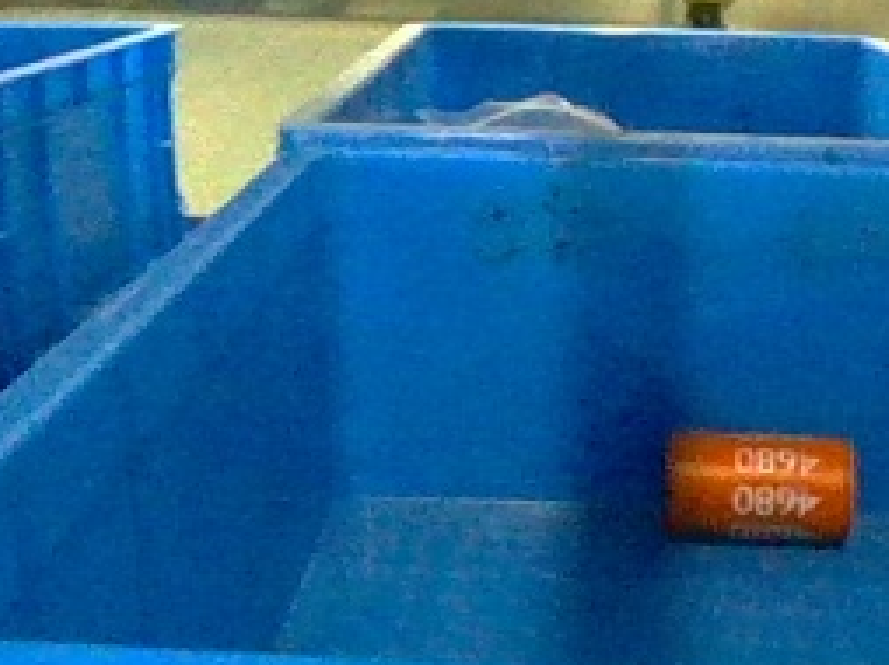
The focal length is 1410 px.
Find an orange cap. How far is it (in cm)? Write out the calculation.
Pixel: (757, 484)
Edges: (665, 485), (854, 492)
Size in pixels = √((854 − 665)² + (492 − 485)²) = 189 px
True size ≈ 7.7 cm
Depth = focal length × true size / size in pixels = 1410 × 7.7 / 189 = 57.4 cm
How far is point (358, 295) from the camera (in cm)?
59.4
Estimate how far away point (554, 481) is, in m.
0.622
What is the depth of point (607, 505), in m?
0.622
